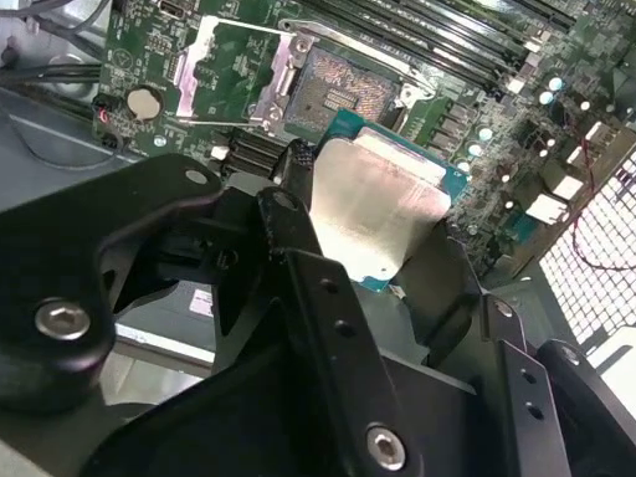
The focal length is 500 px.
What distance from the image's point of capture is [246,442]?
0.208 feet

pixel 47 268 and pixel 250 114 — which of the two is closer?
pixel 47 268

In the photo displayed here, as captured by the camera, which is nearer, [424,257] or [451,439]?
[451,439]

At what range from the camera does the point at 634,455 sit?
8.8cm

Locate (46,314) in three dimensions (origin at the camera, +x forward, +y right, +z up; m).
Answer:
(0.062, -0.034, -0.009)

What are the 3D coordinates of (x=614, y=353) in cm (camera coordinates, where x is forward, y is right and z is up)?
(23.9, 14.7, -5.7)

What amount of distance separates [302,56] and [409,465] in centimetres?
26.4

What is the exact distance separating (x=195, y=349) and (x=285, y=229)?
0.492ft

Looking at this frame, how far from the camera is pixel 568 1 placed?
266 millimetres

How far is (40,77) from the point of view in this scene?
1.043 feet

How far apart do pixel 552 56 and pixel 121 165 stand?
0.278 m

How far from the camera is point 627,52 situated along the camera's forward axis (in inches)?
11.03

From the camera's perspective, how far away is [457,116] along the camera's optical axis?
0.998ft

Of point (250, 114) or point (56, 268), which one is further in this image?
point (250, 114)

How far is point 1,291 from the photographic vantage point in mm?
62

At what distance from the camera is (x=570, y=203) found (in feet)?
1.016

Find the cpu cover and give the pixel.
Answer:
[194,68]

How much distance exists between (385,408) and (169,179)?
60 millimetres
